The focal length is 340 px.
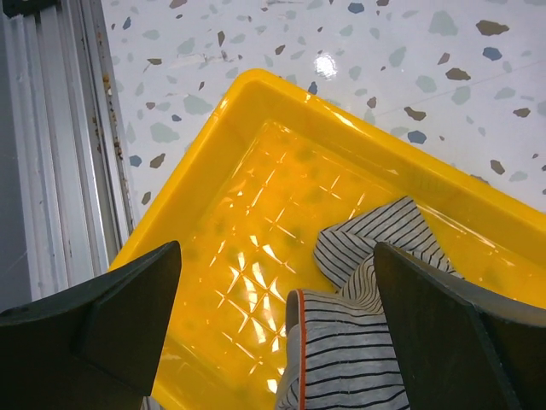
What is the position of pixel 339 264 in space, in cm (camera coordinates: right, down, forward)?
(4.6, 4.2, 26.3)

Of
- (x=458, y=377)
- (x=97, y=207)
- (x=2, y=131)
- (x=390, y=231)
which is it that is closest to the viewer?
(x=458, y=377)

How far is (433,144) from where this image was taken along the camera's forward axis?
28.9 centimetres

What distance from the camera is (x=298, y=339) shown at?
0.570 ft

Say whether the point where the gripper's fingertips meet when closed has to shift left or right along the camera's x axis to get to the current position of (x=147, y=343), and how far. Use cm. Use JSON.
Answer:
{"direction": "left", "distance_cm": 4.3}

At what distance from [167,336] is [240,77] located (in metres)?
0.227

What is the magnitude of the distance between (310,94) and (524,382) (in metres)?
0.226

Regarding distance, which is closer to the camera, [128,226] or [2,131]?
[128,226]

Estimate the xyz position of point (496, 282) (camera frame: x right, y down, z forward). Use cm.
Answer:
(16.8, 5.6, 25.8)

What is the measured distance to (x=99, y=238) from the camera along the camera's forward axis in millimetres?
331

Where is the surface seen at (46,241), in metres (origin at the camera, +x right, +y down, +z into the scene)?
(-0.240, 0.032, 0.341)

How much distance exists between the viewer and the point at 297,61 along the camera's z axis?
32.7 cm

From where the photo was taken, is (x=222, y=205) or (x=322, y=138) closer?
(x=322, y=138)

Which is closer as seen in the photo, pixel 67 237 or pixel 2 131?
pixel 67 237

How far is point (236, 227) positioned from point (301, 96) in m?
0.127

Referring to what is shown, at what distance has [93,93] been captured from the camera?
1.202ft

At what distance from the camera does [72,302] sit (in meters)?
0.080

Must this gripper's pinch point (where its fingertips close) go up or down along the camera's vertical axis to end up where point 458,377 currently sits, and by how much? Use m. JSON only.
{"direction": "down", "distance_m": 0.022}

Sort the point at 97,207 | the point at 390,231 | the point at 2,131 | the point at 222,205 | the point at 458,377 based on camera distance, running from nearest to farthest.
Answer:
the point at 458,377
the point at 390,231
the point at 222,205
the point at 97,207
the point at 2,131

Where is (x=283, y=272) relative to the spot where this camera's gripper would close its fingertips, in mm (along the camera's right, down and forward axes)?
(5, 35, 141)

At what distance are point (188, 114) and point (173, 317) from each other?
196 millimetres

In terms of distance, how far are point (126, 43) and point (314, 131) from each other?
250mm

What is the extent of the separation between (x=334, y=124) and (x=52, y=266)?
12.12 inches

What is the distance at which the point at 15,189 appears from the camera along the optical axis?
0.360 meters

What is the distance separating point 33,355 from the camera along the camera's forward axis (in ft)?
0.199

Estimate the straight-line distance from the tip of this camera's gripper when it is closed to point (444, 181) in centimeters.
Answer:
14.0

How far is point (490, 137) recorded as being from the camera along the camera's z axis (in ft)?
0.921
